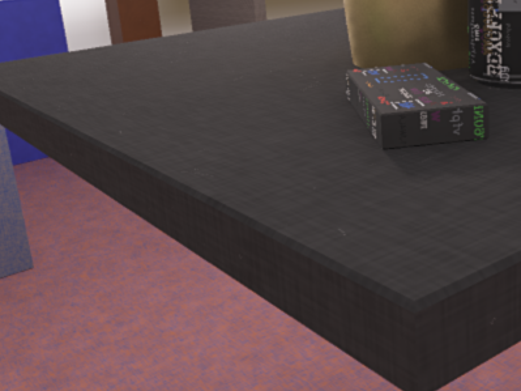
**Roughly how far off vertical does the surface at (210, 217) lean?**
Approx. 0°.

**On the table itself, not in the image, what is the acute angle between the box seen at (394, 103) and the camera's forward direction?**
Approx. 1°.

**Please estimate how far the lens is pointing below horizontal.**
Approx. 20°.

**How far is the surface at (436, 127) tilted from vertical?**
Approx. 0°.

